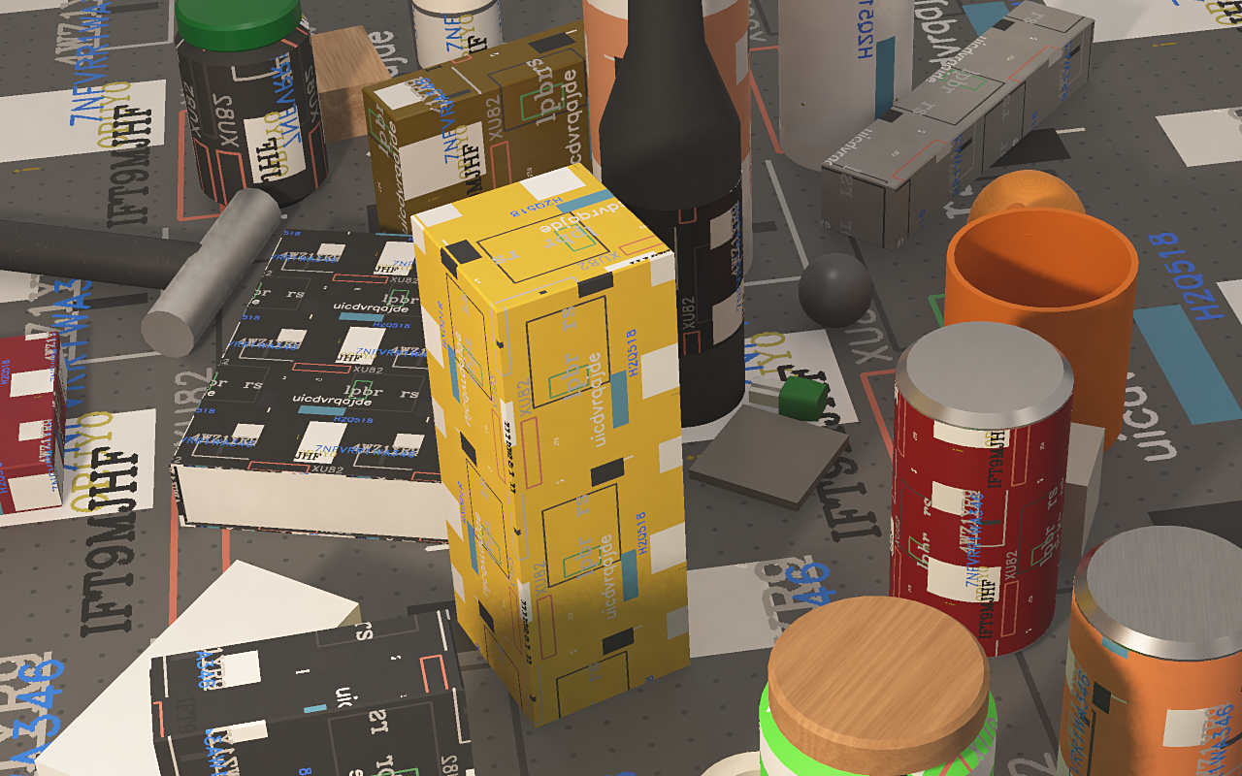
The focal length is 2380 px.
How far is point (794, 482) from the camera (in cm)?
101.9
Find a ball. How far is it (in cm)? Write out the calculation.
Location: (835, 290)
Opposite edges: (835, 253), (835, 327)
Size in the image = 327 - 253 = 74 px
Actual size ~ 3.4 cm
Distance = focal length * actual size / size in the image = 2380 * 3.4 / 74 = 109.4 cm
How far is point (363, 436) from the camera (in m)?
1.011
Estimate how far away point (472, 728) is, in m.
0.916
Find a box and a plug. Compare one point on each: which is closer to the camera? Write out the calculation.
Box: pixel (955, 125), depth ~ 118.8 cm
Plug: pixel (791, 397), depth ~ 105.5 cm
Comparison: 105.5 < 118.8
Answer: plug
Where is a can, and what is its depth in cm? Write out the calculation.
Location: (981, 479)
Opposite edges: (892, 482), (1064, 496)
Size in the image = sqrt((1064 - 892)**2 + (496 - 482)**2) = 173 px
Actual size ~ 6.5 cm
Distance = focal length * actual size / size in the image = 2380 * 6.5 / 173 = 89.4 cm
